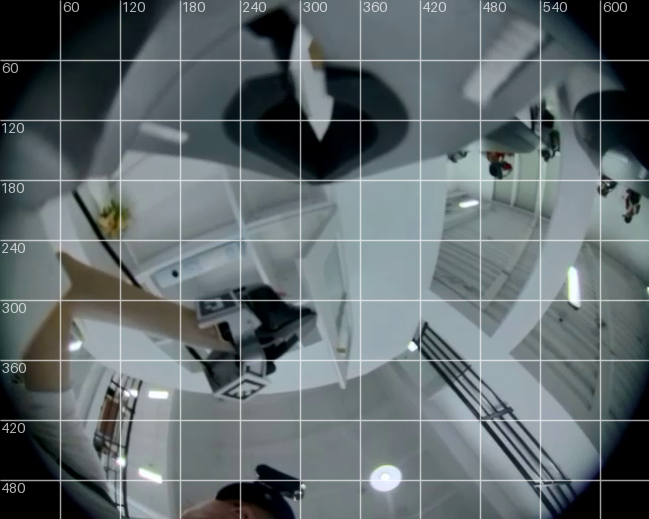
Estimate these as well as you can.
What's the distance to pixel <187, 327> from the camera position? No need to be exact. Pixel <187, 327> lies at roughly 6 inches from the camera.
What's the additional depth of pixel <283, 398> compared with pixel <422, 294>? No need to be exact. Along the viewing axis, pixel <283, 398> lies beyond pixel <422, 294> by 77 inches.
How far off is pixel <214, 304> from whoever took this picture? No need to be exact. In this image, the depth of pixel <214, 304> is roughly 6 inches.
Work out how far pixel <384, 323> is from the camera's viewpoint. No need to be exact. The range from the camera to pixel <384, 323> is 54 inches.
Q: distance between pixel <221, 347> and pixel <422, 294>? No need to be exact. The distance of pixel <221, 347> from pixel <422, 294> is about 68 inches.
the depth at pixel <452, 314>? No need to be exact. From the viewpoint of this photo, pixel <452, 314> is 47 inches away.
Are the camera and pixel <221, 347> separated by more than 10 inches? Nope.
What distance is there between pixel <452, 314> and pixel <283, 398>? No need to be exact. The distance separating pixel <452, 314> and pixel <283, 398> is roughly 184 inches.
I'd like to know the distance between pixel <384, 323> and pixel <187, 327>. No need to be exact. A straight line from pixel <384, 323> to pixel <187, 327> would be 62 inches long.
